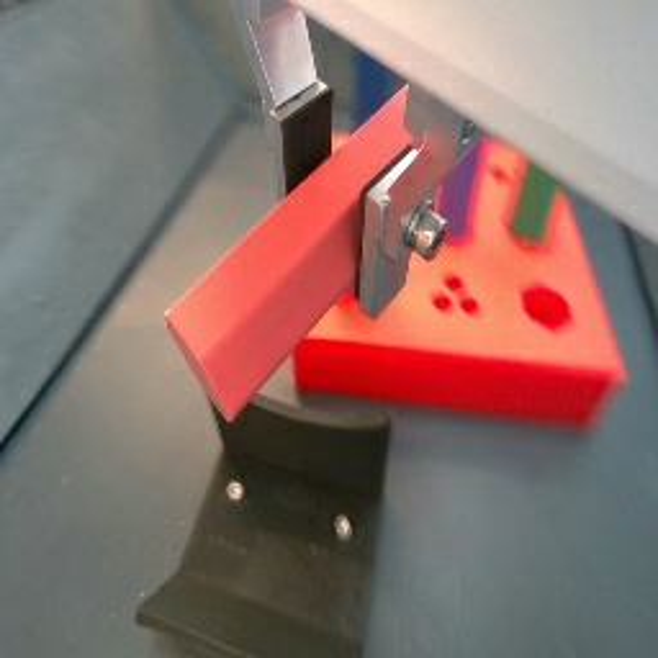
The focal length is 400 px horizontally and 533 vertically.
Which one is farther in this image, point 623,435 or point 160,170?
point 160,170

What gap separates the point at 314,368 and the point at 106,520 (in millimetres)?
167

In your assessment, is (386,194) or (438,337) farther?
(438,337)

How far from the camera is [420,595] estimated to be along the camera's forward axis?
0.802 feet

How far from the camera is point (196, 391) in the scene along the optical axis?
330mm

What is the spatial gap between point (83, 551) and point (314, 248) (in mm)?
248

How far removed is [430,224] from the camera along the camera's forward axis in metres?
0.117

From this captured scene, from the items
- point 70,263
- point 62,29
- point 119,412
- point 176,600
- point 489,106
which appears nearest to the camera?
point 489,106

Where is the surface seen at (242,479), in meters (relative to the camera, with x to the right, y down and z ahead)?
(-0.055, 0.079, 0.281)

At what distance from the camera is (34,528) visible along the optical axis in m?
0.275

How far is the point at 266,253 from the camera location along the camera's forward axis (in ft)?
0.406

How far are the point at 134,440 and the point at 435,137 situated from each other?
285 millimetres

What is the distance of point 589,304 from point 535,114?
28.7 centimetres

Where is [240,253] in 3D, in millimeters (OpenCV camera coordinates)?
(-25, -18, 124)

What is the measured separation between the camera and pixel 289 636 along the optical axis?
0.720 ft

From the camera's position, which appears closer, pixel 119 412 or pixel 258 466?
pixel 258 466

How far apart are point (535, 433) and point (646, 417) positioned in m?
0.087

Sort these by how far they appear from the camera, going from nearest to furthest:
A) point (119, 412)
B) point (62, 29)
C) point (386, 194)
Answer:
point (386, 194)
point (119, 412)
point (62, 29)

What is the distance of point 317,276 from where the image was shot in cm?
13.0

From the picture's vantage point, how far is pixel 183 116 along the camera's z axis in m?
0.513

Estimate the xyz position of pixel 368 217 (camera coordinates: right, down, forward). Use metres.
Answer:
(0.014, -0.025, 0.121)

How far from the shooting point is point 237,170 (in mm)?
508
